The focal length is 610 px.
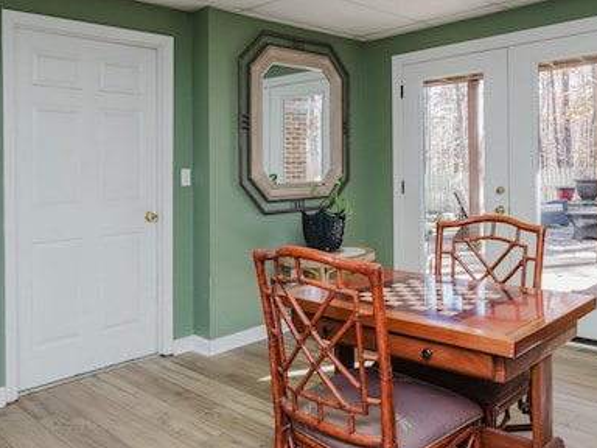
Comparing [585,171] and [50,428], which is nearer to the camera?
[50,428]

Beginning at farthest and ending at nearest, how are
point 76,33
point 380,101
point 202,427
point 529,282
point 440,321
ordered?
point 380,101 → point 529,282 → point 76,33 → point 202,427 → point 440,321

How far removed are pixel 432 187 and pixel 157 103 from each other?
210 cm

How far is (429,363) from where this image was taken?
5.71 feet

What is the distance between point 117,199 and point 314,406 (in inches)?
94.3

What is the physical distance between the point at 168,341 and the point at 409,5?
105 inches

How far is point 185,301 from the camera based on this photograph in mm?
4052

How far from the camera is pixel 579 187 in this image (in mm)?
3832

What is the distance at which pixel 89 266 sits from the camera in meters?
3.64

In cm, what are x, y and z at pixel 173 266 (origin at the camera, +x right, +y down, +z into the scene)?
(-81, 28, 397)

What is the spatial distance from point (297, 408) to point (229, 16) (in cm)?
299

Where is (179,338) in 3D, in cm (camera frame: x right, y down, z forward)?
(-79, 76, 402)

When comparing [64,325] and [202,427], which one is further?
[64,325]

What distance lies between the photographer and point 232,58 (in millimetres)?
4056

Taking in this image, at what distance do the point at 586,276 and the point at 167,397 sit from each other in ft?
8.83

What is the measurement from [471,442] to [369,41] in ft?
12.5

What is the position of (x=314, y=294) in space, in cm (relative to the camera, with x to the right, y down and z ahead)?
(6, 26, 219)

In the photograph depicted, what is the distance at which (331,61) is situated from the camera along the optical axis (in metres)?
4.74

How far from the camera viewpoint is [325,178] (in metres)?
4.70

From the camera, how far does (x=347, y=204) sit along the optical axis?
4712mm

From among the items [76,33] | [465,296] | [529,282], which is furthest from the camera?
[529,282]

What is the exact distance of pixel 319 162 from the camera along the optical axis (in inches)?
184

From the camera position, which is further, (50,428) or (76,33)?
(76,33)
